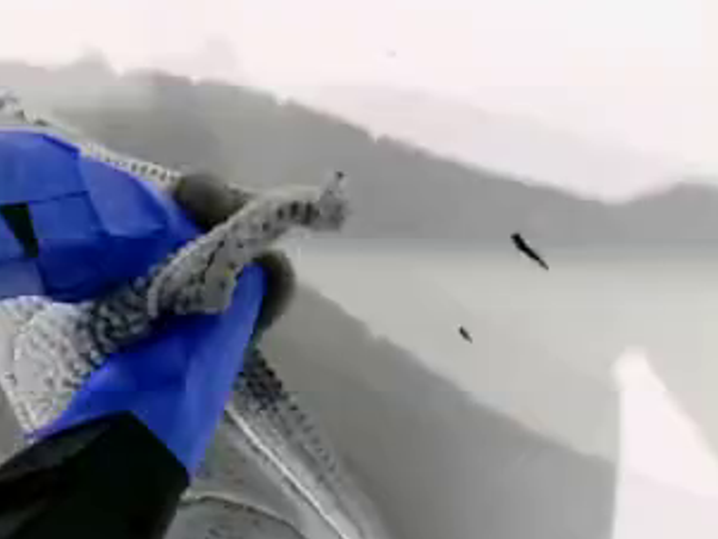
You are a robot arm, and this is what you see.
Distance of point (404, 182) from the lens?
18.2 cm from the camera.
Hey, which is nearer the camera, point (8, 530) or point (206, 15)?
It looks like point (8, 530) is nearer.
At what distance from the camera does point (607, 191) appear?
The camera is 16.4 cm from point (607, 191).
